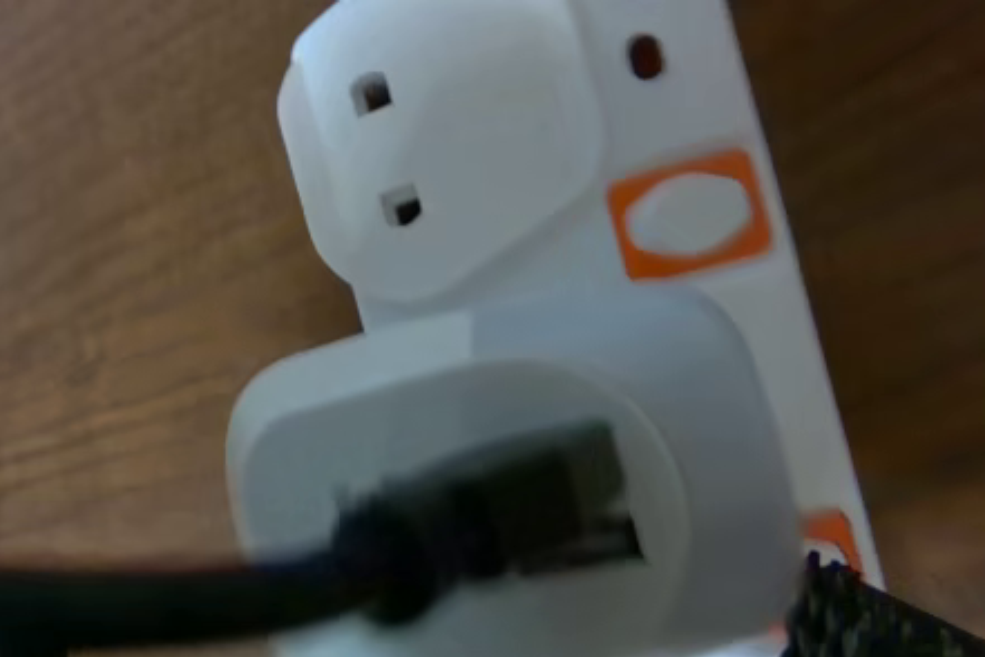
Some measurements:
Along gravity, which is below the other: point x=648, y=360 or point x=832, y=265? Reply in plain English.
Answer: Point x=832, y=265 is lower.
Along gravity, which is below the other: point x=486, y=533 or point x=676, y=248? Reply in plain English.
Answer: It's point x=676, y=248.
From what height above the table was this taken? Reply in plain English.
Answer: The camera is at 13.7 centimeters.
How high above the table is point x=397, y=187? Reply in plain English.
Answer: Its height is 2.9 centimeters.
